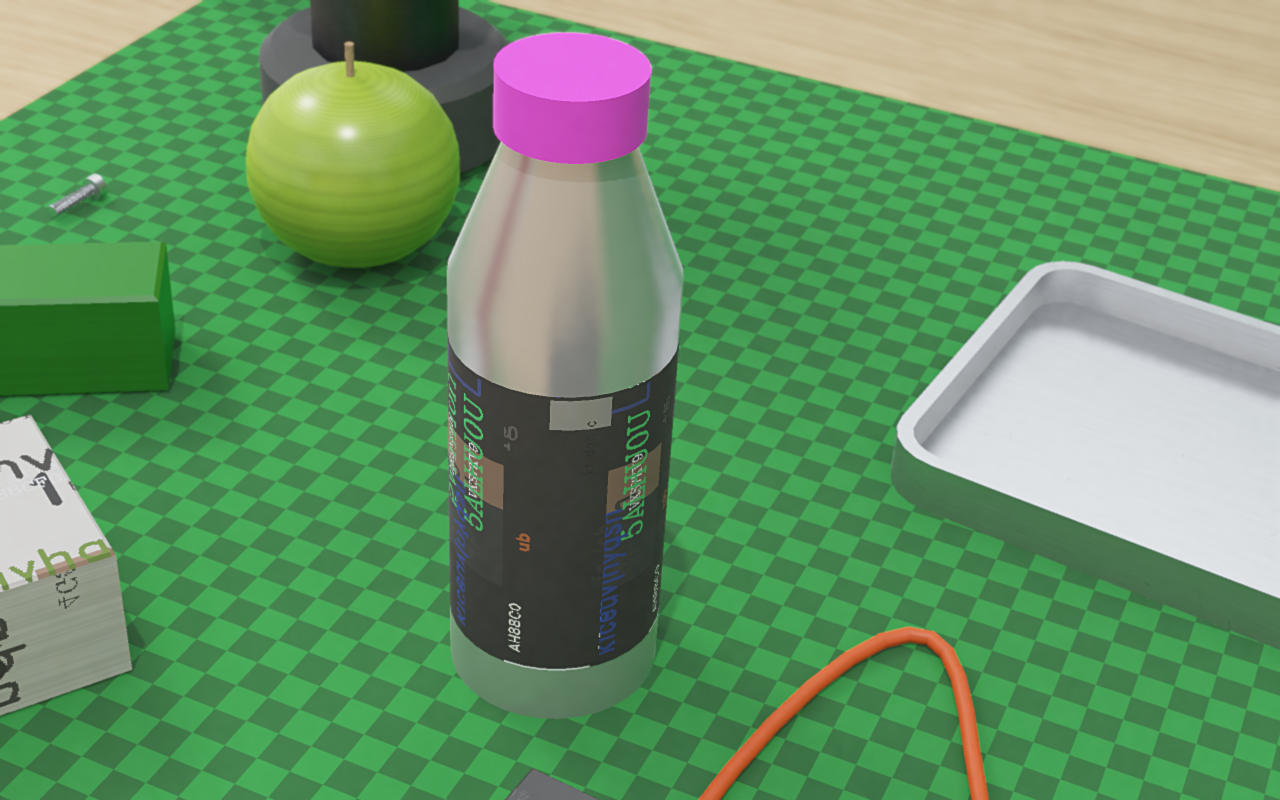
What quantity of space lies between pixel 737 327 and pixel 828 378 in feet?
0.116

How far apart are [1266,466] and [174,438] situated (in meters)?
0.295

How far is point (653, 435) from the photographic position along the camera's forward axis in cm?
39.5

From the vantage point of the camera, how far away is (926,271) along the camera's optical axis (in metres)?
0.597

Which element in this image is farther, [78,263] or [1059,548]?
[78,263]

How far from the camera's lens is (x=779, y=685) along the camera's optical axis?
0.441m

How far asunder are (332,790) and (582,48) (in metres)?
0.167

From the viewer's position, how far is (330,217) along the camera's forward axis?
548 millimetres

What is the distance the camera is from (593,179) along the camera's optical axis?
0.362 metres

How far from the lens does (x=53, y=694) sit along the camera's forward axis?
0.425 metres

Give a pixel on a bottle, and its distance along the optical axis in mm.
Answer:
(561, 387), 376 mm

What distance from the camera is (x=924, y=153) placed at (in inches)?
26.09

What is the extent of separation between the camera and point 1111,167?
66.1 centimetres

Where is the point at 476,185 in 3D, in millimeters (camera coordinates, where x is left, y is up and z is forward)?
(54, 71, 628)

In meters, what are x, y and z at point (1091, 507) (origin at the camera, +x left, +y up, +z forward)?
(-0.119, -0.028, 0.498)

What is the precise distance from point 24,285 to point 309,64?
14.6cm

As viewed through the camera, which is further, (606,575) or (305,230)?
(305,230)

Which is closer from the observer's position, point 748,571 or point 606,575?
point 606,575
